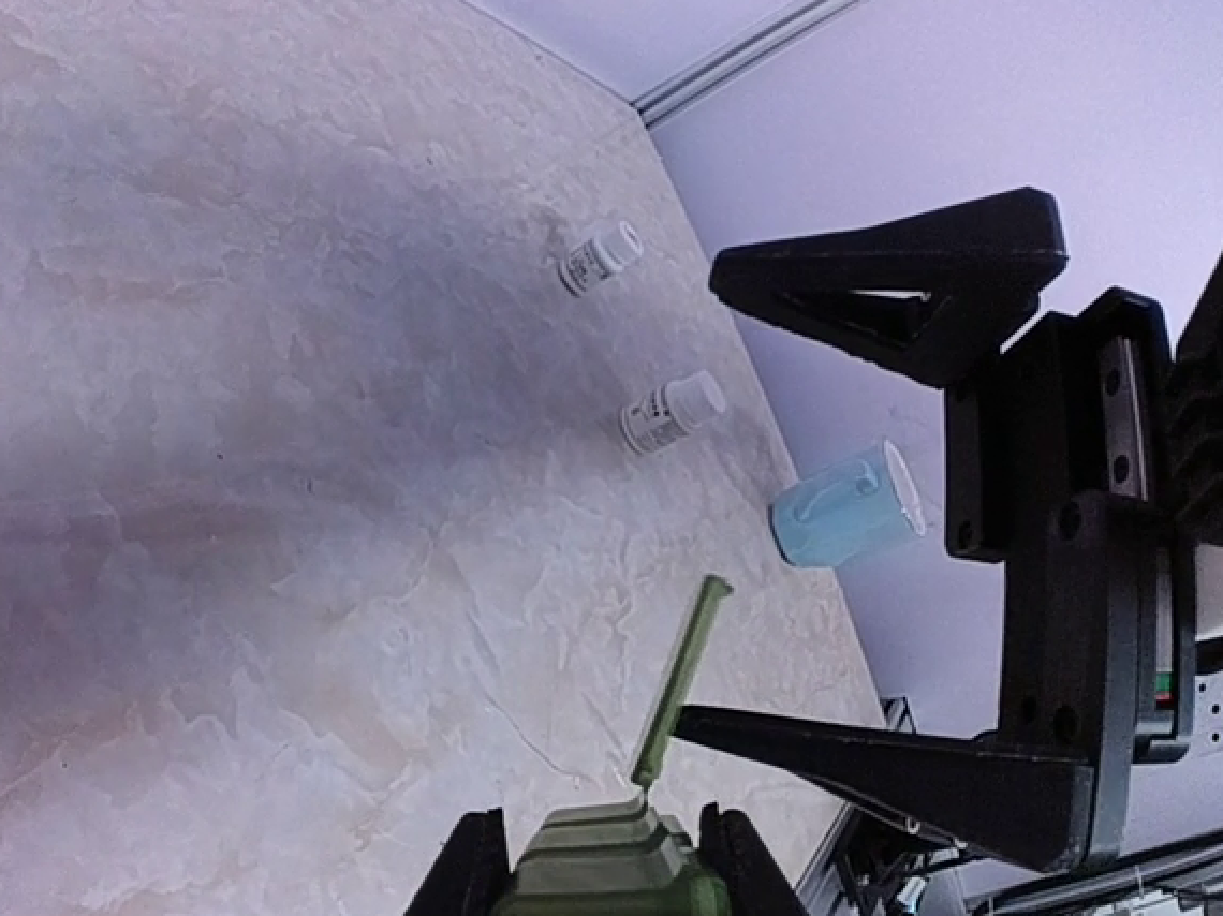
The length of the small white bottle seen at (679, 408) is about 6.5 centimetres.
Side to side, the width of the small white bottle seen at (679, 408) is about 3.2 centimetres.
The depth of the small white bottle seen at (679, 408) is 44.8 centimetres.
